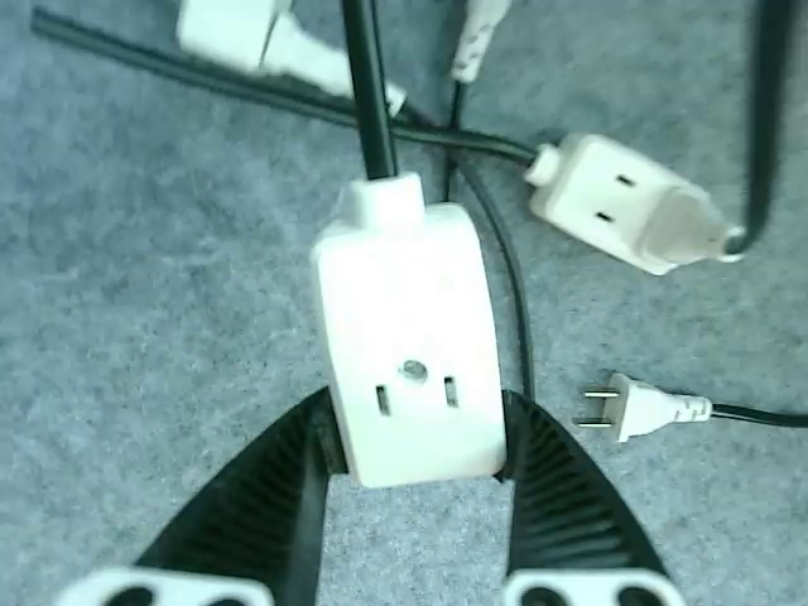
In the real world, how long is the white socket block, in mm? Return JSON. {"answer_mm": 58}
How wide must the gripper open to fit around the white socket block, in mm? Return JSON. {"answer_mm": 31}
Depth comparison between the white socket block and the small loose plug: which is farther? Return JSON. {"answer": "small loose plug"}
